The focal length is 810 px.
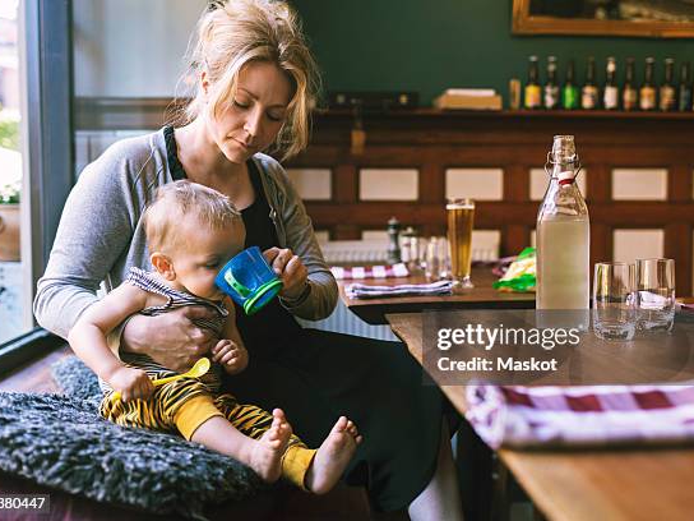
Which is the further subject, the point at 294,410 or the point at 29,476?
the point at 294,410

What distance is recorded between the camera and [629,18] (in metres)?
4.86

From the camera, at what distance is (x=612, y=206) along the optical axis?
485 cm

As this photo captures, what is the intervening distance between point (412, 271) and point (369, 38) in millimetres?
2532

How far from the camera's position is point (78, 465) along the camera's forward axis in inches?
40.0

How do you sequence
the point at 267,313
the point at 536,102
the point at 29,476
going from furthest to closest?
the point at 536,102
the point at 267,313
the point at 29,476

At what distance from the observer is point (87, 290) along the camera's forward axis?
1446 mm

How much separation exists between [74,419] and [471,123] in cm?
375

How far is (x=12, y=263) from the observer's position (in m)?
2.63

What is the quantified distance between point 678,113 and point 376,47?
1.80 meters

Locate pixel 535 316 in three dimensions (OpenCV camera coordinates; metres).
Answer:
(0.32, 0.10, 1.39)

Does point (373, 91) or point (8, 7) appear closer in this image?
point (8, 7)

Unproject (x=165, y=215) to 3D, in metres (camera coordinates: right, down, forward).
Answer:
(-0.31, -0.08, 1.37)

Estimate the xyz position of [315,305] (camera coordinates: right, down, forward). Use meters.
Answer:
(-0.06, 0.09, 1.65)

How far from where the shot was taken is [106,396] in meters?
1.36

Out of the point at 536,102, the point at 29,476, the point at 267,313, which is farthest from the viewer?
the point at 536,102

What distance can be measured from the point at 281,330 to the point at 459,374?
2.44 feet

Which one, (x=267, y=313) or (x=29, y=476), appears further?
(x=267, y=313)

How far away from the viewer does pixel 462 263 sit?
2.06 meters

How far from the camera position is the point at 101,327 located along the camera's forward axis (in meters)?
1.31

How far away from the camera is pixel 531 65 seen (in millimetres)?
4802

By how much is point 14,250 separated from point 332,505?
1767mm

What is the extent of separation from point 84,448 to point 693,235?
4582 mm
